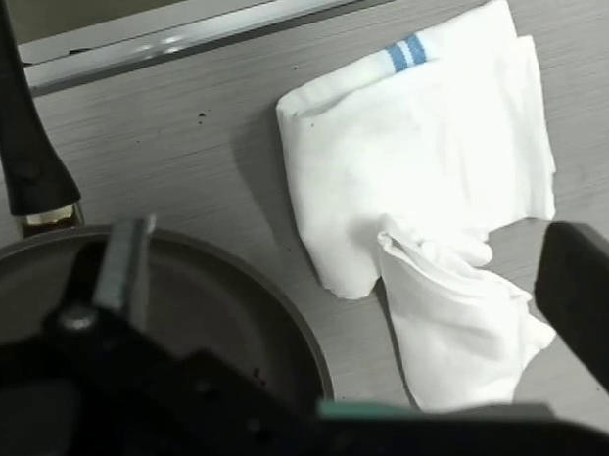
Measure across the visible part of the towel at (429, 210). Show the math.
True size: about 19.3 cm
Edges: (300, 233), (551, 190)
Size in the image = sqrt((551 - 300)^2 + (233 - 190)^2) = 255 px
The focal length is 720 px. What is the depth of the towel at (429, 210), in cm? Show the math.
Depth = focal length * true size / size in the image = 720 * 19.3 / 255 = 54.5 cm
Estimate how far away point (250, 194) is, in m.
0.516
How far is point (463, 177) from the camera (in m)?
0.522
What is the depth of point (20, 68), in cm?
35.7
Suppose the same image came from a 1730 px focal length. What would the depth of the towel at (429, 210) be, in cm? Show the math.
Depth = focal length * true size / size in the image = 1730 * 19.3 / 255 = 130.9 cm
